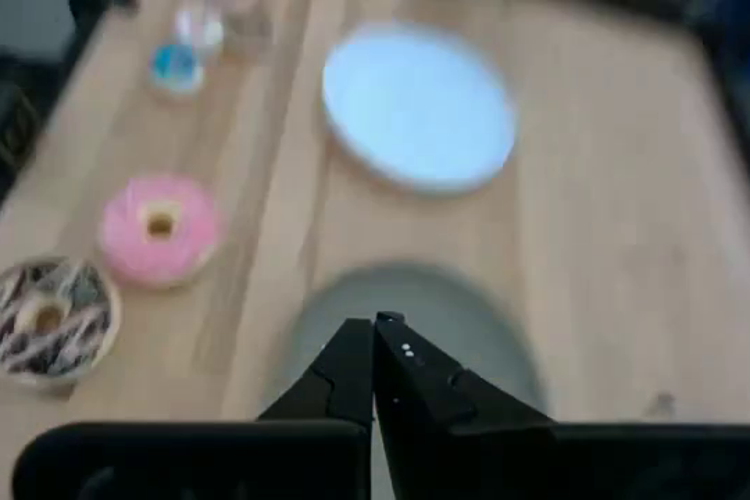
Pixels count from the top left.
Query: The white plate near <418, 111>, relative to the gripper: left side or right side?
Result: Right, that's it.
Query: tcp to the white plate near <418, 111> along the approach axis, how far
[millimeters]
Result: Roughly 352mm.
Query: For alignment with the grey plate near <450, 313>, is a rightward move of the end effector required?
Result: Yes
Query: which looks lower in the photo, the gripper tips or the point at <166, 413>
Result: In the photo, the point at <166, 413> appears lower than the gripper tips.
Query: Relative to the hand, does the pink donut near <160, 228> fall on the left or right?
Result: Left, that's it.
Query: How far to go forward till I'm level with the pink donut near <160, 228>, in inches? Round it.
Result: Close to 8in.
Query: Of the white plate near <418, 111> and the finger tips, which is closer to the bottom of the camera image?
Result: The finger tips are closer to the bottom edge than the white plate near <418, 111>.
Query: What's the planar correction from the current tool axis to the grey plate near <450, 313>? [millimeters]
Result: To line the gripper up with the grey plate near <450, 313> in its own frame, it should move 86mm to the right and 113mm down.
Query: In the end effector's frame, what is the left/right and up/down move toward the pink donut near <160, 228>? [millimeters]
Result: Move the gripper 129mm to the left and 40mm down.
